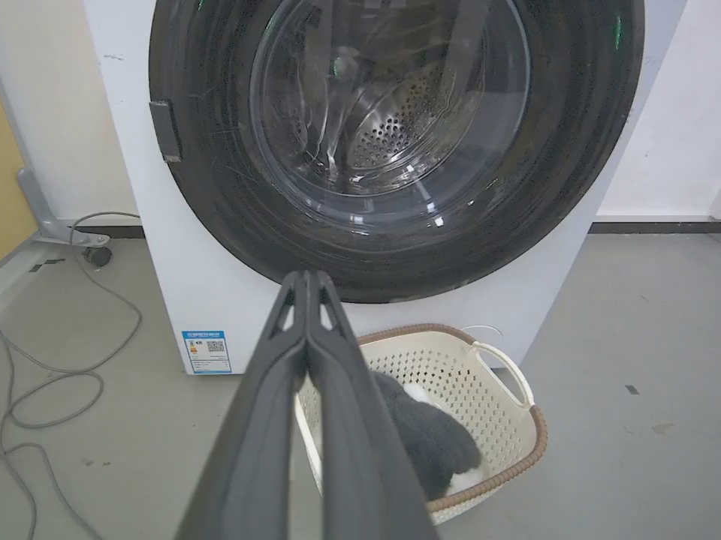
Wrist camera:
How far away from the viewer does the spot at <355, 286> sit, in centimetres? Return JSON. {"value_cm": 51.0}
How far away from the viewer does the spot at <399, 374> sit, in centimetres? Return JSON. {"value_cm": 62.6}
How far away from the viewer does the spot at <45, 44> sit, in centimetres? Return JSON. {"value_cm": 72.3}
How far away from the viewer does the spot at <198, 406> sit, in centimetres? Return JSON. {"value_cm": 62.2}
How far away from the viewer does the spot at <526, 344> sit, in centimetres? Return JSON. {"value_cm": 68.0}
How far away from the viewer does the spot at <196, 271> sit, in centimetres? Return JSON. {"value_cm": 50.2}
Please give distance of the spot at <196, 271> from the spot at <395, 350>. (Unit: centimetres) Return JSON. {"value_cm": 33.3}
